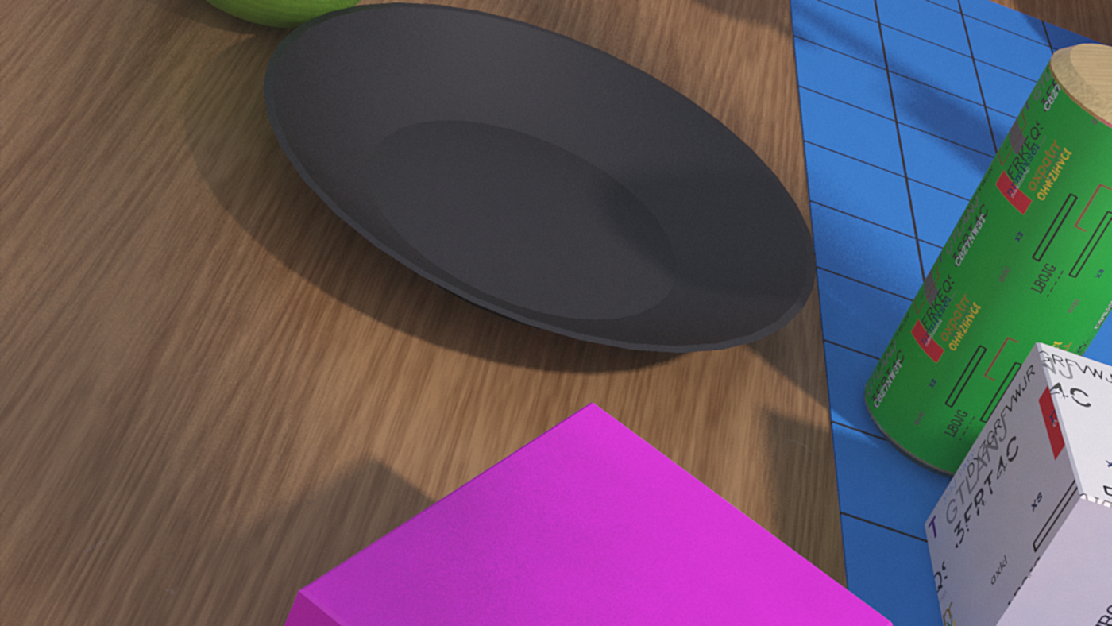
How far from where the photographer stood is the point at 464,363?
0.632m

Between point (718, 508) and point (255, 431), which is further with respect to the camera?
point (255, 431)

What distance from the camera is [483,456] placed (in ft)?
1.966

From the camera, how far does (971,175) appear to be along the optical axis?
2.818 feet

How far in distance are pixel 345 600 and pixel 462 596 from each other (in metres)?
0.028

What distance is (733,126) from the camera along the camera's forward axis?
0.819 metres

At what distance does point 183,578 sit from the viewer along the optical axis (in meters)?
0.518

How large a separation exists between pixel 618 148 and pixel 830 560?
0.194 meters

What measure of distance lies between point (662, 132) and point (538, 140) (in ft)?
0.147

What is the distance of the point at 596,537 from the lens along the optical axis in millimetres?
496

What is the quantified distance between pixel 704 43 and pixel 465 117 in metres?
0.164

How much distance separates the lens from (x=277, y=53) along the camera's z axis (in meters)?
0.685

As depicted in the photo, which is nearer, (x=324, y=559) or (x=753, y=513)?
(x=324, y=559)

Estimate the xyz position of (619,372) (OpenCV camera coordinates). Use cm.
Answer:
(1.9, 1.8, 65.7)

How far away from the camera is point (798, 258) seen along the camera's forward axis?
2.315 feet

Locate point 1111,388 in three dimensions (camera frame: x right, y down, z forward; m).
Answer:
(0.155, 0.021, 0.604)

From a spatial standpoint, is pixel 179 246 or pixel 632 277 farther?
pixel 632 277
